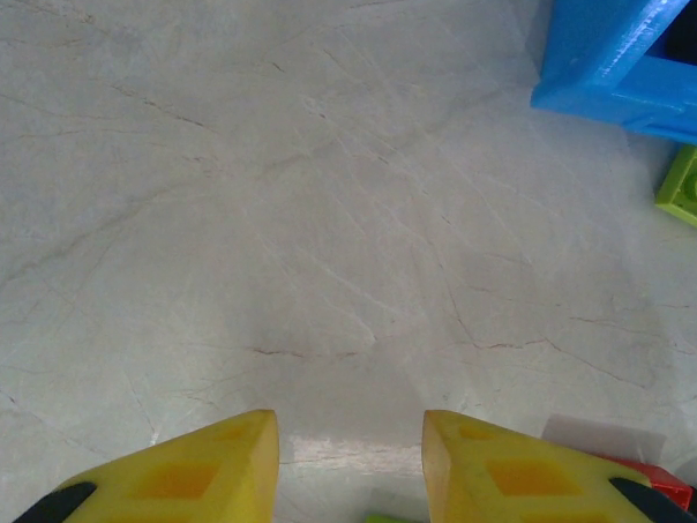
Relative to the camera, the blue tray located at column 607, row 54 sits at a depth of 5.5 inches.
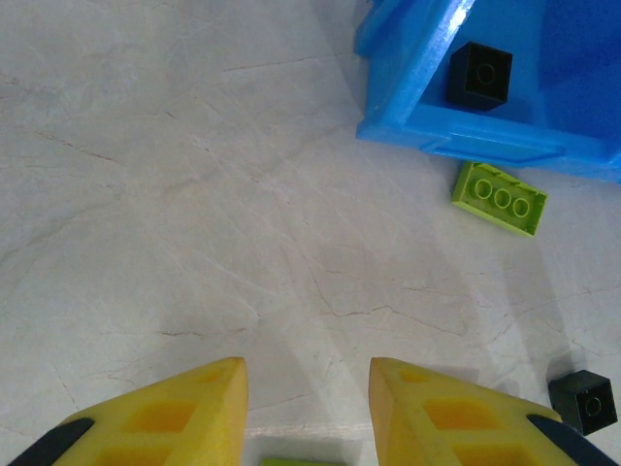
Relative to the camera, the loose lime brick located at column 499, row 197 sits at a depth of 10.1 inches.
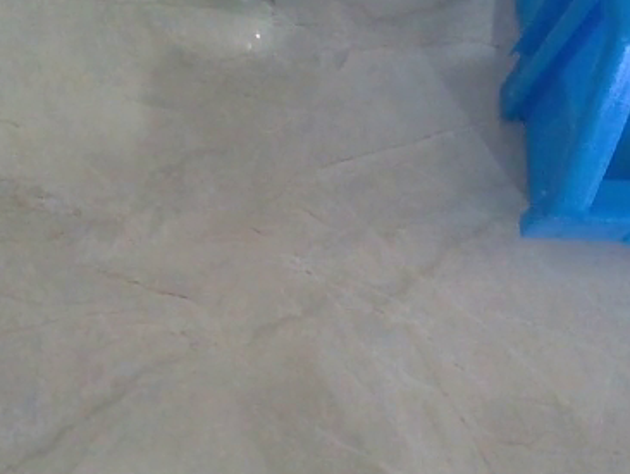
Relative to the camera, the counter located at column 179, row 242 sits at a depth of 11.1 inches.
